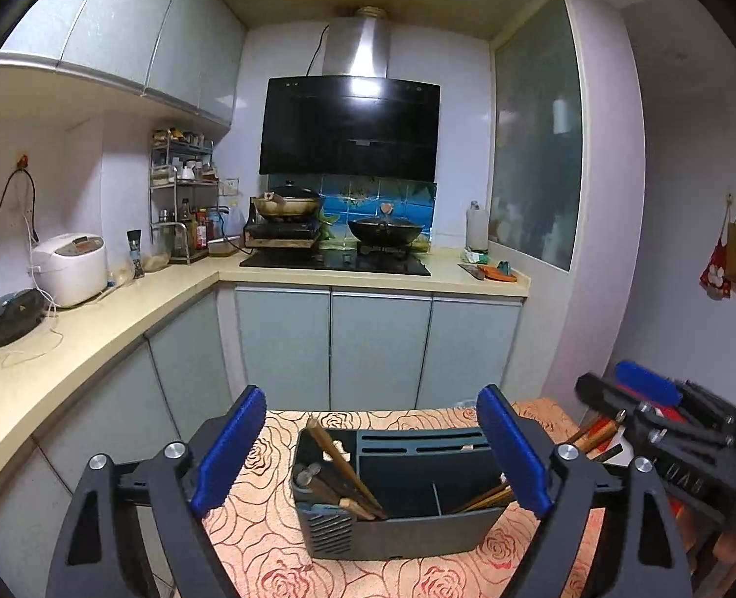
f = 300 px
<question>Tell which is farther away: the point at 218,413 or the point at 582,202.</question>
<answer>The point at 218,413.</answer>
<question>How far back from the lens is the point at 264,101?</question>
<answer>1.298 m.</answer>
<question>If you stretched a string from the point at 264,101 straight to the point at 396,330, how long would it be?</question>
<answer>1.363 m.</answer>
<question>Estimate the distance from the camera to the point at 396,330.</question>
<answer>1.124 m.</answer>
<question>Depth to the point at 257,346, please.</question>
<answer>1.138 m.</answer>
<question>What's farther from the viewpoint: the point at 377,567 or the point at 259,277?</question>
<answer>The point at 259,277.</answer>
